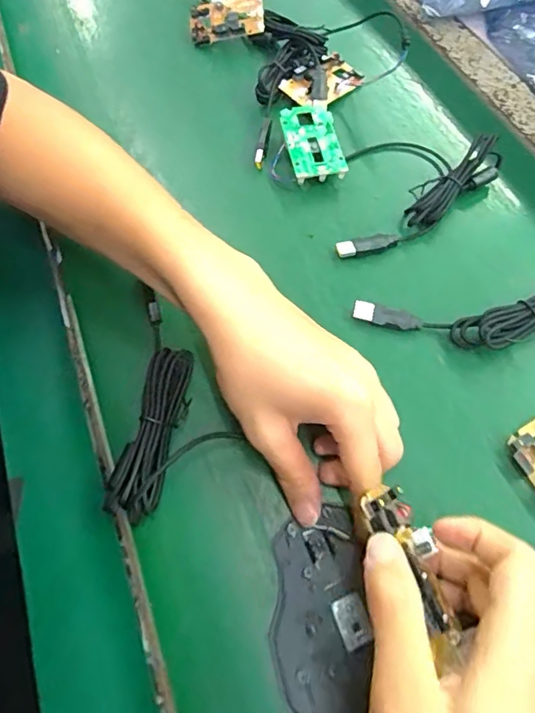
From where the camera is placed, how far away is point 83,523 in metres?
0.326

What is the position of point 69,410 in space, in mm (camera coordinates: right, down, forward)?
(-128, 29, 355)

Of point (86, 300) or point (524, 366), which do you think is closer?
point (524, 366)

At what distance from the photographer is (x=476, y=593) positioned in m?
0.284

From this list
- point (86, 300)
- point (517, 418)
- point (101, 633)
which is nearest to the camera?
point (101, 633)

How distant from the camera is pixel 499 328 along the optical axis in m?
0.348

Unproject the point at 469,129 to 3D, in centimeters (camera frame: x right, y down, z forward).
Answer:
(18.6, -21.0, 43.6)

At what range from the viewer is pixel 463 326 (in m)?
0.359

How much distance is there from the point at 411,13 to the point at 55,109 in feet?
1.342

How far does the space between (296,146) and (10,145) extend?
8.50 inches

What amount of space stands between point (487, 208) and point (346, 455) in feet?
0.828

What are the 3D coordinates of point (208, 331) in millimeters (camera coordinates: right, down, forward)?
(-32, -17, 285)

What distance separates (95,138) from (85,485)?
217 millimetres

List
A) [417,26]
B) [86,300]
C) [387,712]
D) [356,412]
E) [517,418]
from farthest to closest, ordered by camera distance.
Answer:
[417,26] > [86,300] > [517,418] > [356,412] > [387,712]

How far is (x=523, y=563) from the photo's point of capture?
25.5 cm

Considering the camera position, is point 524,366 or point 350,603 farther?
point 524,366

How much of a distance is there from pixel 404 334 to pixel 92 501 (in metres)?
0.223

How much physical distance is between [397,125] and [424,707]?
40.5cm

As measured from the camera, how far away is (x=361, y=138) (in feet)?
1.411

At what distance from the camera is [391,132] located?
434mm

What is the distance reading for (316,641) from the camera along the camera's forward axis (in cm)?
30.6

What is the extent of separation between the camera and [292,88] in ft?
1.448

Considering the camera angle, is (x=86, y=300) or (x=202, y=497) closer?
(x=202, y=497)
